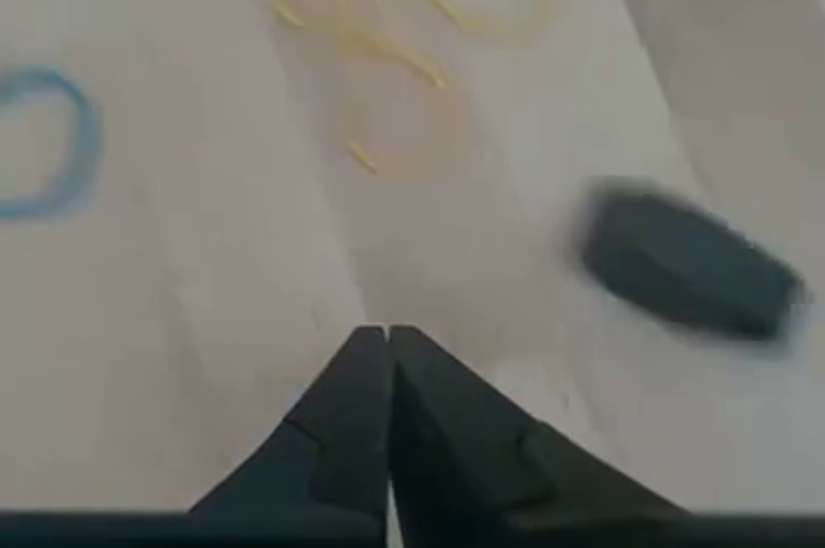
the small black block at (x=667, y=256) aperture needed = 1 inch
